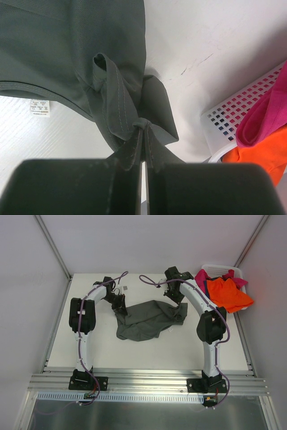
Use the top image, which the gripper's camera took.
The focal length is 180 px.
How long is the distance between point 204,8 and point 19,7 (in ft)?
0.666

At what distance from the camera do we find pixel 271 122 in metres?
0.220

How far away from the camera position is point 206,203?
2.8 cm

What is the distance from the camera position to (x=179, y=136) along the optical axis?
37.6 cm

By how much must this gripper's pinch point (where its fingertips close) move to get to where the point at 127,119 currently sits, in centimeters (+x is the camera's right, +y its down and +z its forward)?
(-1.4, -0.9, 1.1)

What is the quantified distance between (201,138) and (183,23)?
0.265 metres

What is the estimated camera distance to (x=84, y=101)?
0.236 meters

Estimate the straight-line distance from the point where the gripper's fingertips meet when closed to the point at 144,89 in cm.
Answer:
9.9

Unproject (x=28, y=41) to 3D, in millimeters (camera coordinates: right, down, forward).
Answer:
(-122, -72, 183)

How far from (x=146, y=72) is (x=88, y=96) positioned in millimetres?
91

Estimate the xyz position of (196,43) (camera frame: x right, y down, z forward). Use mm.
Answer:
(75, -95, 247)

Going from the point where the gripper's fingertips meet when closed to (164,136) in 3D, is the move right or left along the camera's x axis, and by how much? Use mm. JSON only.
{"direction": "right", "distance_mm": 22}

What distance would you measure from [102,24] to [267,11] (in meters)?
0.234

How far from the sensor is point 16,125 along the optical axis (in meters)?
0.242

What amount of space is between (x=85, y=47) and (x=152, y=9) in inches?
3.55

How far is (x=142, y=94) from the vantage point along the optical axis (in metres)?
0.237

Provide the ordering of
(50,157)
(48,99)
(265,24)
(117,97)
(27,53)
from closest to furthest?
(117,97) < (27,53) < (48,99) < (265,24) < (50,157)

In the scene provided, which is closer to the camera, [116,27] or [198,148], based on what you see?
[116,27]

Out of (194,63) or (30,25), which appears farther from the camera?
(194,63)

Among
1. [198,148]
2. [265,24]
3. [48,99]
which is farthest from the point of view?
[198,148]

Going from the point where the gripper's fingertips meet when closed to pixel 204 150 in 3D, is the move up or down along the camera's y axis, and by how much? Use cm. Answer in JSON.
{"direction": "down", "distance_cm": 8.4}

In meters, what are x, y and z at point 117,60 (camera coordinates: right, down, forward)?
(-0.033, -0.061, 0.216)

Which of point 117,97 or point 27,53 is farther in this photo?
point 27,53

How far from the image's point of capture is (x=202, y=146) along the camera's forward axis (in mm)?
421

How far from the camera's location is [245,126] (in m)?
0.233

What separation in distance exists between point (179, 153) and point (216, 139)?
153mm

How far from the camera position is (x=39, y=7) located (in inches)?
6.47
